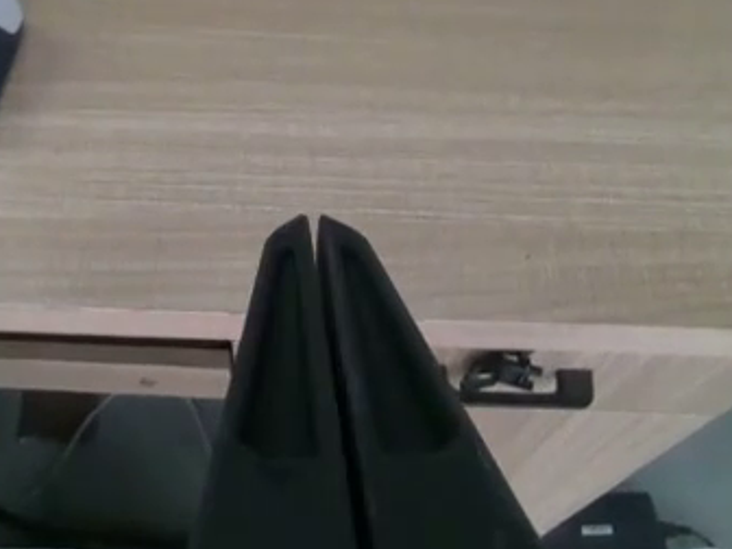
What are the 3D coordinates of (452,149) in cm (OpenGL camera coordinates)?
(5.1, 7.7, -45.5)

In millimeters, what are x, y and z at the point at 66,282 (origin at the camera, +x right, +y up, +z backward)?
(-163, -4, -366)

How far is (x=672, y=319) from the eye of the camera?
16.33 inches

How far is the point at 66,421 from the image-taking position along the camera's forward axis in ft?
3.366

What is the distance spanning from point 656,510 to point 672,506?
0.029m

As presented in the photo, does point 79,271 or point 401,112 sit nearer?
point 79,271

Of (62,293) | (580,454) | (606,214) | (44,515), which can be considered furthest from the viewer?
(44,515)

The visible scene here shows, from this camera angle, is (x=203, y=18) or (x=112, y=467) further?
(x=112, y=467)

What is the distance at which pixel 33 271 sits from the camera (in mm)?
367

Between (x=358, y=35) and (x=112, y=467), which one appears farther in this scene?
(x=112, y=467)

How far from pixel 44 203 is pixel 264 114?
0.488ft

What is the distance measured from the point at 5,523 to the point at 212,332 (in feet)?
2.511

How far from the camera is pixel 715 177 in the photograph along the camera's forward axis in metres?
0.472

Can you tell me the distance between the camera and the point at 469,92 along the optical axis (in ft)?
1.592

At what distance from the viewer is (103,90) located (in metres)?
0.446

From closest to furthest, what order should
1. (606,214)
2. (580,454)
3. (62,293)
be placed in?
(62,293), (606,214), (580,454)

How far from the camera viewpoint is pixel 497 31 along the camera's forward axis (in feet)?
1.721

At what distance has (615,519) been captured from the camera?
1.118 m

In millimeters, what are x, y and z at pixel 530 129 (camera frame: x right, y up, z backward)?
(101, 92, -473)

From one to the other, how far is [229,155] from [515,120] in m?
0.184

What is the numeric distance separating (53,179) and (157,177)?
63mm

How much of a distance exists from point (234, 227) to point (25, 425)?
0.798 metres

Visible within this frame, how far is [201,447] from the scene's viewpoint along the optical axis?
1050 mm
